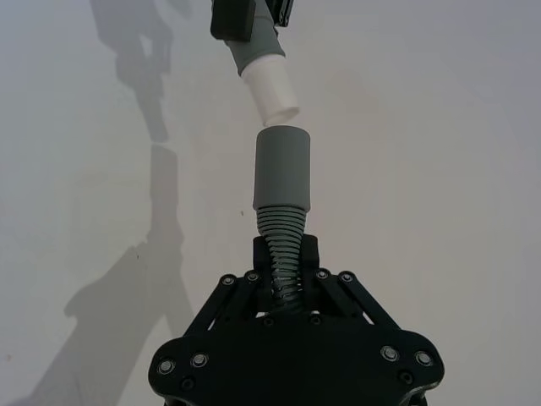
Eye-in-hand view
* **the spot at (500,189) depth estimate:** 17.0 in
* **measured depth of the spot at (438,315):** 17.1 in
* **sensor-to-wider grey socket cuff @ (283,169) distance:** 6.5 in
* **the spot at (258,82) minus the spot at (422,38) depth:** -12.0 in
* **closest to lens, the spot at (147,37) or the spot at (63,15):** The spot at (63,15)
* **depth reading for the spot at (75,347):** 7.1 in
